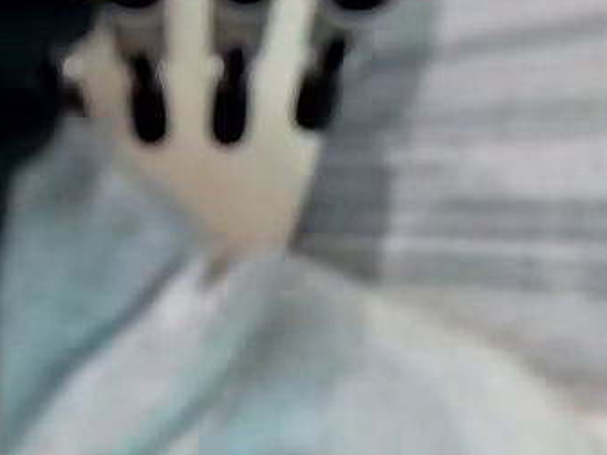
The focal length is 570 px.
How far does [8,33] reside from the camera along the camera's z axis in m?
0.069

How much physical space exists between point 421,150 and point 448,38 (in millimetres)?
109

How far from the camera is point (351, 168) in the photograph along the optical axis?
0.481 meters

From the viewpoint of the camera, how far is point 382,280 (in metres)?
0.426

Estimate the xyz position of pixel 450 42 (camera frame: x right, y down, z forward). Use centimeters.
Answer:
(11.7, -15.1, 49.8)

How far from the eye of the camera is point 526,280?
387 millimetres

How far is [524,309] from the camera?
38.0 cm

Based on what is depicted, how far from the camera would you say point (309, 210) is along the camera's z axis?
18.91 inches

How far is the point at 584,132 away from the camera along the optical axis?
0.417m

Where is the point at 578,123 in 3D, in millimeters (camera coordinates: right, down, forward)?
(179, -69, 421)

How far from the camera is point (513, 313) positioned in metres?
0.380

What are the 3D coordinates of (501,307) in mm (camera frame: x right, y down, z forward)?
(120, 50, 385)

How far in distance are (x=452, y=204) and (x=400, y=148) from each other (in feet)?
0.221

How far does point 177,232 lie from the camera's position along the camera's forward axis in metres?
0.227
